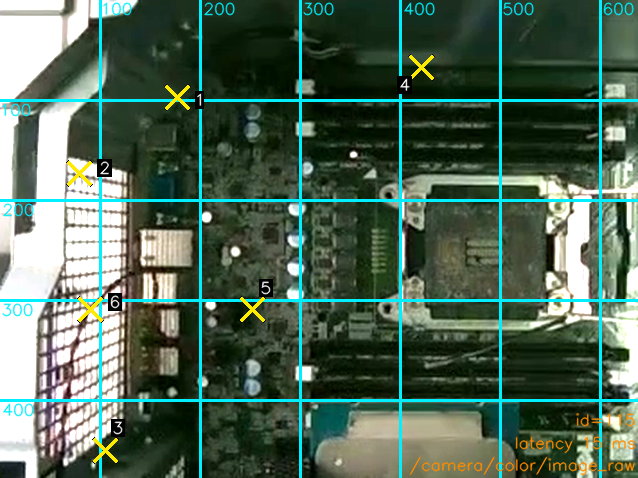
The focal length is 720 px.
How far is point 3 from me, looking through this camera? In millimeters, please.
292 mm
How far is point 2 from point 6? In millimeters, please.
58 mm
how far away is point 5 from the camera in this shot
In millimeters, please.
355 mm
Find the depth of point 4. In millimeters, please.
347 mm
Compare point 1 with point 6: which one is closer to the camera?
Point 6
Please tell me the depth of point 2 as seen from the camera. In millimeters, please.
240 mm
